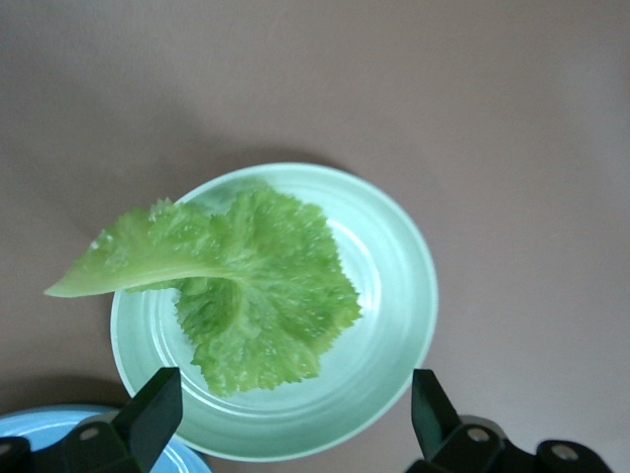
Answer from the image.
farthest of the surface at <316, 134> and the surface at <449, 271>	The surface at <449, 271>.
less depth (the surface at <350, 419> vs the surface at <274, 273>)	The surface at <274, 273>.
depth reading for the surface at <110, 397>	252 mm.
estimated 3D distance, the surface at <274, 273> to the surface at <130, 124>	115 mm.
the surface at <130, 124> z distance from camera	215 mm.
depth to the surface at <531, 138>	274 mm.
